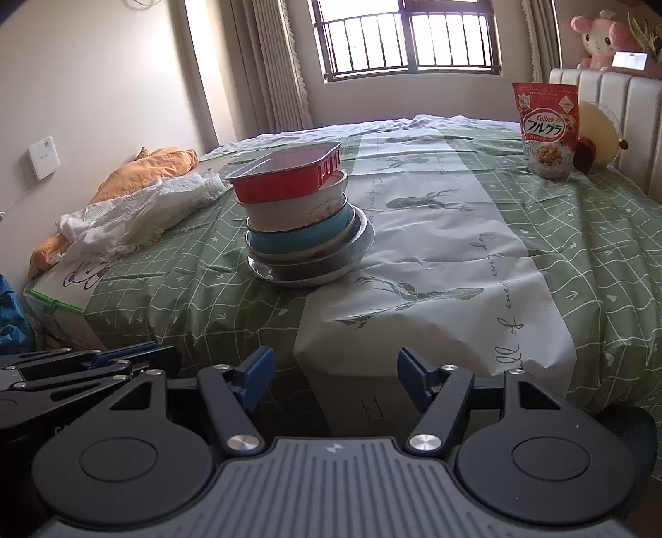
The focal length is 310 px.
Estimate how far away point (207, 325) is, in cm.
37.5
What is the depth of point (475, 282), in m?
0.350
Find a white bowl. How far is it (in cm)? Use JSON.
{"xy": [293, 213], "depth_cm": 34.8}
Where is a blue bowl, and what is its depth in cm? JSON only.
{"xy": [304, 238], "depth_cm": 36.4}
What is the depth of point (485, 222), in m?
0.468
